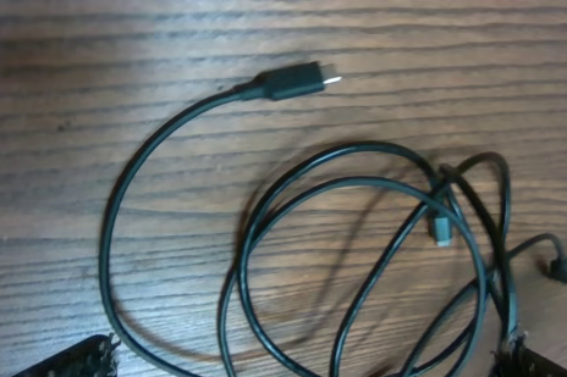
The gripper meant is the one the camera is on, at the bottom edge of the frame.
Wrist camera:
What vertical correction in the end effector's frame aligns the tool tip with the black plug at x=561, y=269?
down: 0.085 m
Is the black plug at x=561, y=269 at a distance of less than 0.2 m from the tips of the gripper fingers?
no
